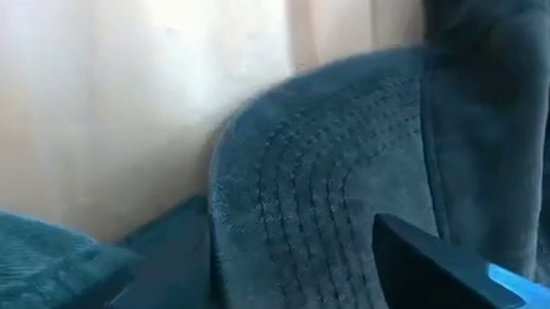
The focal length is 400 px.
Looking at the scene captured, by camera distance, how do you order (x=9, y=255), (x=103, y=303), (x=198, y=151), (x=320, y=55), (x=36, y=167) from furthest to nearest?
(x=320, y=55) > (x=198, y=151) > (x=36, y=167) > (x=9, y=255) > (x=103, y=303)

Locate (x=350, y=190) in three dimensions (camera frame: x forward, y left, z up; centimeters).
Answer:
(12.8, -2.4, -1.2)

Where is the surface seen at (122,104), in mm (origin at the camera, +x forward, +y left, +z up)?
(115, 44, 14)

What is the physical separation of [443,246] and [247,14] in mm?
97

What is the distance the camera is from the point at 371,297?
12.8 centimetres

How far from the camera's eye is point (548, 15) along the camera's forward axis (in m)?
0.15

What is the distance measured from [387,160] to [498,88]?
53mm

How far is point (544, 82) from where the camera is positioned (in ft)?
0.48

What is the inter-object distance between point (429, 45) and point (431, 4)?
41 mm

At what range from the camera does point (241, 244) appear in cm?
11.0

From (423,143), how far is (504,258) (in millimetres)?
54

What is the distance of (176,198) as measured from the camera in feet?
0.41

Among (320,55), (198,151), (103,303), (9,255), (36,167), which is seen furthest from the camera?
(320,55)

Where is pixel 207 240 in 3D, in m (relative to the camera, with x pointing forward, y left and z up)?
(0.090, 0.015, -0.020)

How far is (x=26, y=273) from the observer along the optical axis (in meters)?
0.08

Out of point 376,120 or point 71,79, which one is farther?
point 376,120

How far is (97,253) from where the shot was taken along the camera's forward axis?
3.49 inches

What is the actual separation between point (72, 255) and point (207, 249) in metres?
0.03

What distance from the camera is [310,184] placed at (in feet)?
0.40

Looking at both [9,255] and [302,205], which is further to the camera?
[302,205]

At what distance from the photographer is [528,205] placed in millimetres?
150

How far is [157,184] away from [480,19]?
0.435ft

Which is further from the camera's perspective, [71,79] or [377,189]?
[377,189]
